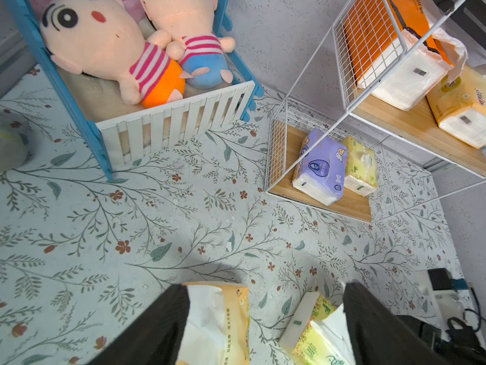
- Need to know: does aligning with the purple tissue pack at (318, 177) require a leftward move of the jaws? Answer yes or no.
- No
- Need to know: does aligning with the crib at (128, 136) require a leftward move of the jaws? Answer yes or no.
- Yes
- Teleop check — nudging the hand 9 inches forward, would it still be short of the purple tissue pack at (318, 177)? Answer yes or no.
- Yes
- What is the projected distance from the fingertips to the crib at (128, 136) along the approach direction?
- 22.8 centimetres
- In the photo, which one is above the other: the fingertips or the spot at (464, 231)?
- The spot at (464, 231)
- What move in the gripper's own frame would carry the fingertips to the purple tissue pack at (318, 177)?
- Right: 9.6 centimetres, then down: 11.1 centimetres, then forward: 32.0 centimetres
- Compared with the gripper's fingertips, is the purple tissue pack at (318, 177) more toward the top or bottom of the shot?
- Top
